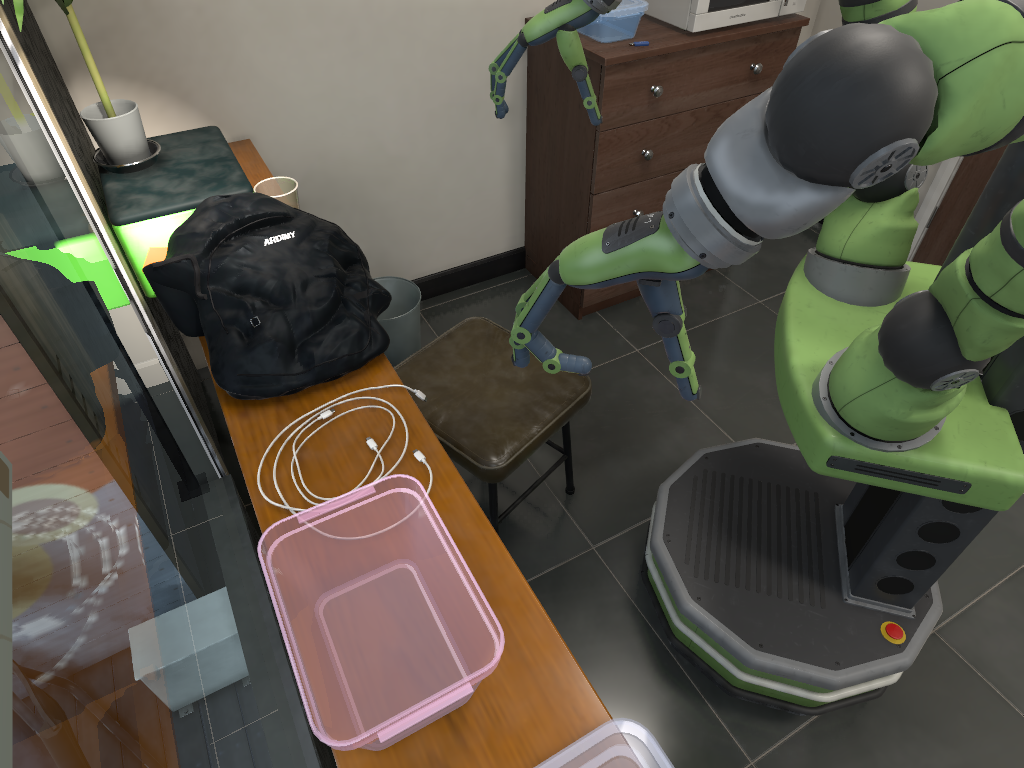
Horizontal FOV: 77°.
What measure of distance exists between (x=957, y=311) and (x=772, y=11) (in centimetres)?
172.4

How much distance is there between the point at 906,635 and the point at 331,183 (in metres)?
1.977

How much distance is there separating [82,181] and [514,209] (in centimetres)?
163.8

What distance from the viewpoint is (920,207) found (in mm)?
2563

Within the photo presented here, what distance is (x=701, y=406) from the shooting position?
2.152 metres

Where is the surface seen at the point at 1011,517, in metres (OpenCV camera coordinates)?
(1.417, 0.379, 1.837)

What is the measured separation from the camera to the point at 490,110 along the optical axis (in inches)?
87.54

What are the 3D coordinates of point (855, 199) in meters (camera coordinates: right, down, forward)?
(0.606, -0.325, 1.142)

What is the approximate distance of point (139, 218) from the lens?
122.2cm

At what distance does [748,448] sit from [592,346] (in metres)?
0.820

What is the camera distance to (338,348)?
3.700 ft

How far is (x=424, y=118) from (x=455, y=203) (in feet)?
1.120

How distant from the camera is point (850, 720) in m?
1.450

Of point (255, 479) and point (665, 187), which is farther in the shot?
point (665, 187)

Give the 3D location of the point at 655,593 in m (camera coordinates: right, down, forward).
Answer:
(0.347, 0.506, 1.565)

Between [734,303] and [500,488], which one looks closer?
[500,488]

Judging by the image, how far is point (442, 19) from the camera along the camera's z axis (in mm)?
1960

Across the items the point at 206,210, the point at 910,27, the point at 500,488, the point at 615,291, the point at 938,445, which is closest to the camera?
the point at 910,27

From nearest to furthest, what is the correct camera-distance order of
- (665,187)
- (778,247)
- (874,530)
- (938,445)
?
(938,445) → (874,530) → (665,187) → (778,247)

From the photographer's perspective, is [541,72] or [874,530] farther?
[541,72]

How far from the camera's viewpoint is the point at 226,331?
3.634ft

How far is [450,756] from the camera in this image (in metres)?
0.721

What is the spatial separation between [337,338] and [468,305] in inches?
56.62
